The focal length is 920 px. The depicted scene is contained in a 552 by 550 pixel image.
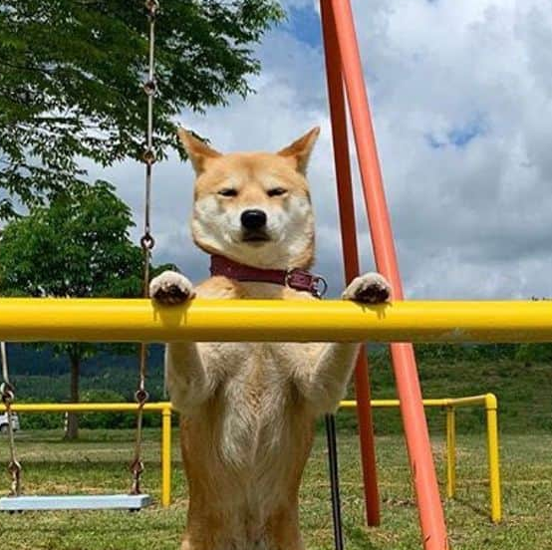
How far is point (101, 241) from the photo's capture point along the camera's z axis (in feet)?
31.2

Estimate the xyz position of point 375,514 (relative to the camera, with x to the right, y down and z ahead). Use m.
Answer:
(0.61, 1.49, 5.63)

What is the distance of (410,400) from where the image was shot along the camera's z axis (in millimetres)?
3855

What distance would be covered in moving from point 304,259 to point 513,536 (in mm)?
3913

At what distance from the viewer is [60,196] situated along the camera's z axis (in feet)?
30.8

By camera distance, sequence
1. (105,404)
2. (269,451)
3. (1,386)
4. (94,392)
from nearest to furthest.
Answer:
(269,451)
(1,386)
(105,404)
(94,392)

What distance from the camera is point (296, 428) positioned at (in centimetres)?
216

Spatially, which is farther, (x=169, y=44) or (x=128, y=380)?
(x=169, y=44)

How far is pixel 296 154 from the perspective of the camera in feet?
8.47

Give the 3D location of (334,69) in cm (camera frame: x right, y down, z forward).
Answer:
(30, -103, 465)

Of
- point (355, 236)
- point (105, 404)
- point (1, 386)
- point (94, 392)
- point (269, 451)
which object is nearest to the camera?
point (269, 451)

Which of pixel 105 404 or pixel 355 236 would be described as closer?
pixel 355 236

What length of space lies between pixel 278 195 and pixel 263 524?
809 mm

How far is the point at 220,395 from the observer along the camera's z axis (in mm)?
2157

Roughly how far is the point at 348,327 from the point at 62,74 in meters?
7.28

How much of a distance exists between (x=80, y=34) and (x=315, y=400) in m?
7.26

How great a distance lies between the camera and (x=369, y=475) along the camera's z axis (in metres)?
5.32

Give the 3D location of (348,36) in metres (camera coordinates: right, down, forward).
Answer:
(0.35, -1.14, 4.45)

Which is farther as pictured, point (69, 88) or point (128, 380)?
point (69, 88)

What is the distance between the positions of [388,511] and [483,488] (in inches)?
74.9

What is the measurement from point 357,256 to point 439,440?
715 centimetres

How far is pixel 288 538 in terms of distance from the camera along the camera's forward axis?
2074mm

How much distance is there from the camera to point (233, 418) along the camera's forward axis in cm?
212
